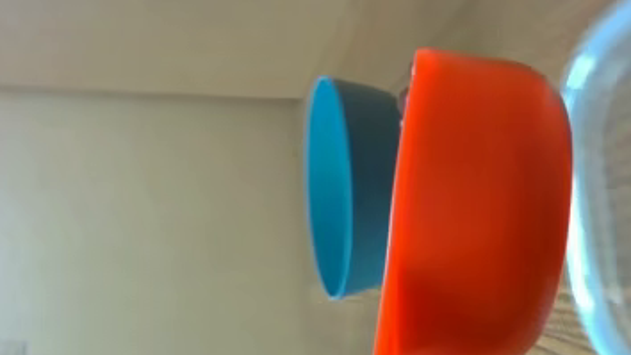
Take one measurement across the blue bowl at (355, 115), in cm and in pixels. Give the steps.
Actual span ≈ 16.5 cm
Opposite edges: (333, 298), (358, 84)
Span in pixels = √((358 − 333)² + (298 − 84)²) = 215 px
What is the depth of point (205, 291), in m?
1.128
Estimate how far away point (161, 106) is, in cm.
111.0
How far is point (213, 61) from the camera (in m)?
0.954
